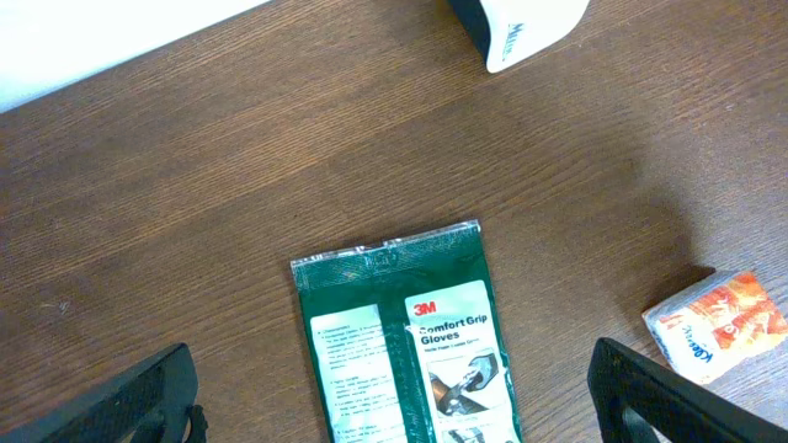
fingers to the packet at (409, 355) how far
19.8 centimetres
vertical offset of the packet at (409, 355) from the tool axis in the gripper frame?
13.7 centimetres down
